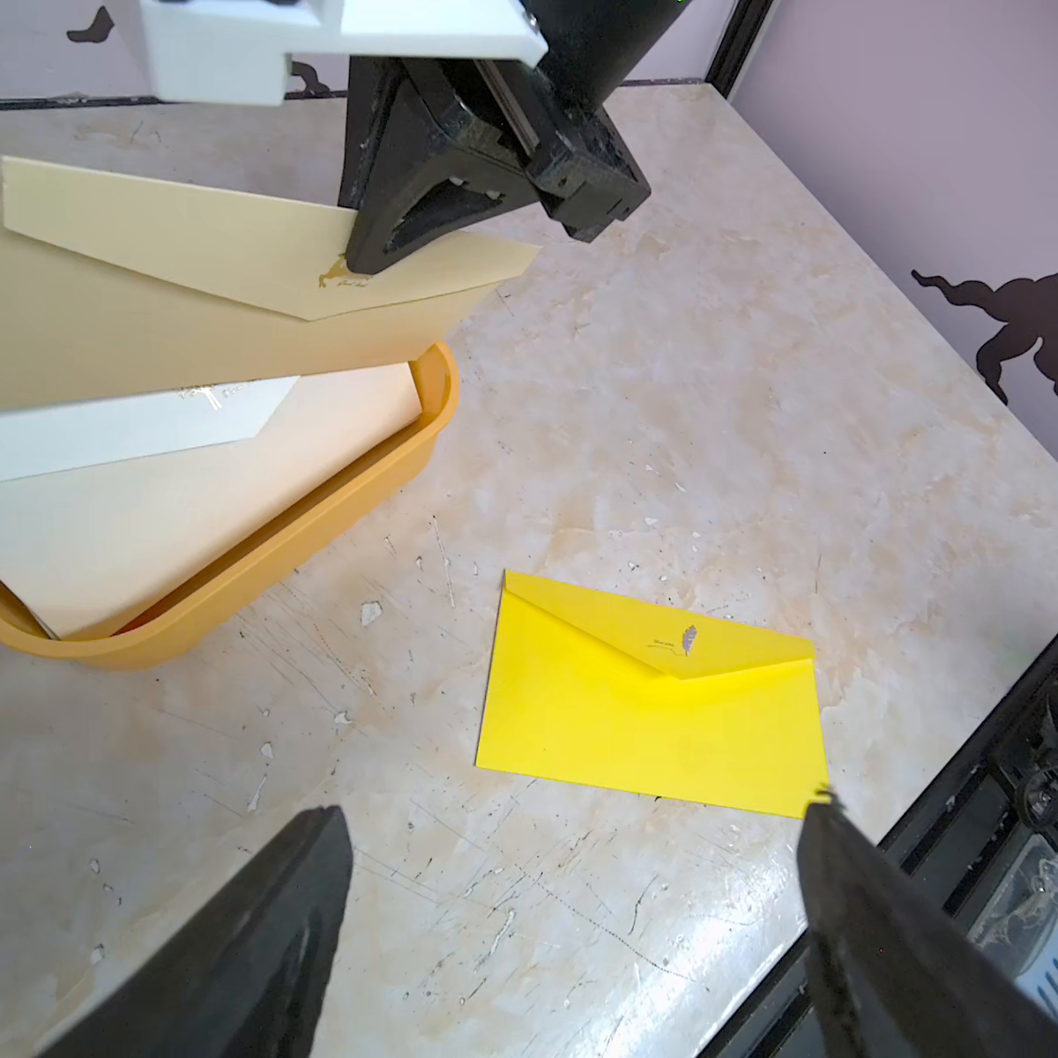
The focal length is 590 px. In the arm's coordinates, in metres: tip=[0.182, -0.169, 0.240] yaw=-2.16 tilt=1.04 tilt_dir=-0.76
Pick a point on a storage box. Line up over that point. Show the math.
Storage box: pixel (286, 541)
Spot straight below the gripper: (431, 878)
Error right in the picture ≈ -0.087 m
Error up in the picture ≈ 0.127 m
Picture right, in the arm's axes = (cos(yaw), sin(yaw)) = (cos(-2.16), sin(-2.16)) = (-0.556, -0.831)
Picture up, in the arm's axes = (-sin(yaw), cos(yaw)) = (0.831, -0.556)
Move = error right · picture right + error up · picture up = -0.087 · (-0.556, -0.831) + 0.127 · (0.831, -0.556) = (0.154, 0.002) m
Goal = tip + move = (0.182, -0.169) + (0.154, 0.002) = (0.336, -0.167) m
Distance to move = √(0.154² + 0.002²) = 0.154 m
Lined up before moving (within 0.02 m)? 0.154 ≥ 0.02, so no
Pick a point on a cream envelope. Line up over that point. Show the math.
Cream envelope: pixel (138, 284)
Spot straight below the gripper: (431, 878)
Error right in the picture ≈ -0.120 m
Error up in the picture ≈ 0.141 m
Picture right, in the arm's axes = (cos(yaw), sin(yaw)) = (cos(-2.16), sin(-2.16)) = (-0.556, -0.831)
Picture up, in the arm's axes = (-sin(yaw), cos(yaw)) = (0.831, -0.556)
Move = error right · picture right + error up · picture up = -0.120 · (-0.556, -0.831) + 0.141 · (0.831, -0.556) = (0.184, 0.021) m
Goal = tip + move = (0.182, -0.169) + (0.184, 0.021) = (0.366, -0.148) m
Distance to move = √(0.184² + 0.021²) = 0.185 m
Lined up before moving (within 0.02 m)? 0.185 ≥ 0.02, so no
